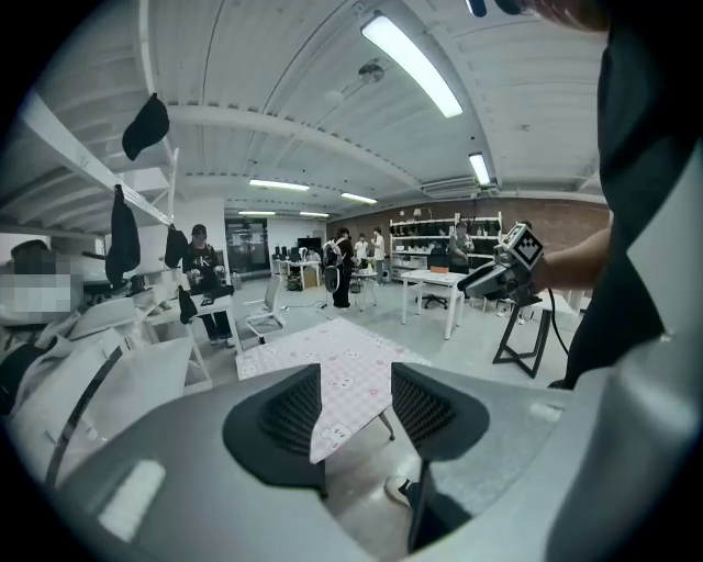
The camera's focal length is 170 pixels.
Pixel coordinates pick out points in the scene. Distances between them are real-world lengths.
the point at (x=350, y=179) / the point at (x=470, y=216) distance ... 2.75 meters
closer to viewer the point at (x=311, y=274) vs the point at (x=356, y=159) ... the point at (x=356, y=159)
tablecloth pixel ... (x=355, y=369)
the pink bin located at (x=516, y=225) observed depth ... no pink bin in view
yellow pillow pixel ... yellow pillow not visible
